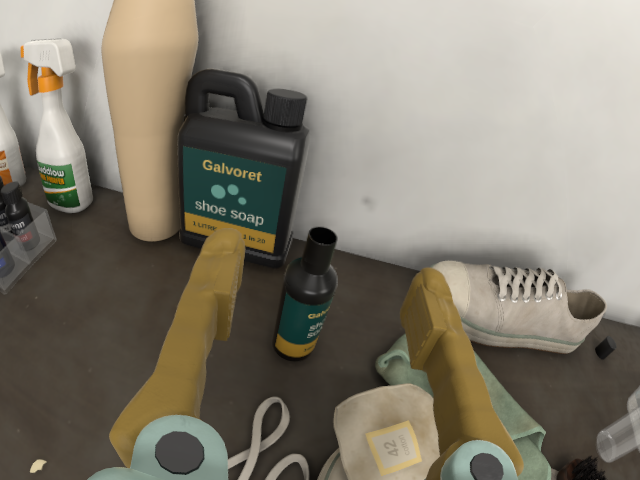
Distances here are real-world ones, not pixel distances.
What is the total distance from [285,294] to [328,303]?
0.030m

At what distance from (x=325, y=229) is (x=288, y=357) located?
0.120 meters

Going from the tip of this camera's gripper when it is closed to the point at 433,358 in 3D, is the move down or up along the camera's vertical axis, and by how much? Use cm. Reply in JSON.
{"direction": "down", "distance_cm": 2.5}

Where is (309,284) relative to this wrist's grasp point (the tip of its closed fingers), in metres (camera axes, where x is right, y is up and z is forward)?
(-0.010, -0.011, 0.066)

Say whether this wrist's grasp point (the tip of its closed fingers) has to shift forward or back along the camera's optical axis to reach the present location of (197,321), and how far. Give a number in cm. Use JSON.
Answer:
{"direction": "back", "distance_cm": 5.3}

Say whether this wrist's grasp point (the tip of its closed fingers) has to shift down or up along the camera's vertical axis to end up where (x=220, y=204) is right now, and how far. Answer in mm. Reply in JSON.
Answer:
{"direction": "up", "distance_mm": 52}

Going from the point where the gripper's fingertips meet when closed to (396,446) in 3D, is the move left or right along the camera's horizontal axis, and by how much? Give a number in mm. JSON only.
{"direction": "right", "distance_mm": 39}

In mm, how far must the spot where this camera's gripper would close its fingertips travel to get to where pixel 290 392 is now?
148

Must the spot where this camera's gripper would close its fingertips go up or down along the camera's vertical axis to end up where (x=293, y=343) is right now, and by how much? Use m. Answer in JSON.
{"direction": "down", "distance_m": 0.063}

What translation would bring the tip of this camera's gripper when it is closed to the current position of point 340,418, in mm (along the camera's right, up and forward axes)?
(9, -85, 26)

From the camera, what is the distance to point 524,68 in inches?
8.99

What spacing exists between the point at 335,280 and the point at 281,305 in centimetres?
4.5

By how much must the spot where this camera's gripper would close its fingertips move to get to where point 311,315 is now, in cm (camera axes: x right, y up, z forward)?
(-0.9, -3.5, 7.9)

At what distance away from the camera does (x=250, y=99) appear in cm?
25.3

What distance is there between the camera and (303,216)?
371mm

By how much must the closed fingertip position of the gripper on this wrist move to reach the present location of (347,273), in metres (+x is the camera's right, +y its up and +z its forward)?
(0.028, -0.021, 0.225)

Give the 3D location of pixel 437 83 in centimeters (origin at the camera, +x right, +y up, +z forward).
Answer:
(11.1, 14.7, 25.8)

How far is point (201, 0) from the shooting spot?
23.3 cm

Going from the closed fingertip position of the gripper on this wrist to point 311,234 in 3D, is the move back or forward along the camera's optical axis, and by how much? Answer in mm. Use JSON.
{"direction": "forward", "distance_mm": 65}

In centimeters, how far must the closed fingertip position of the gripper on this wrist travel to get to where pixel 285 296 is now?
8.6
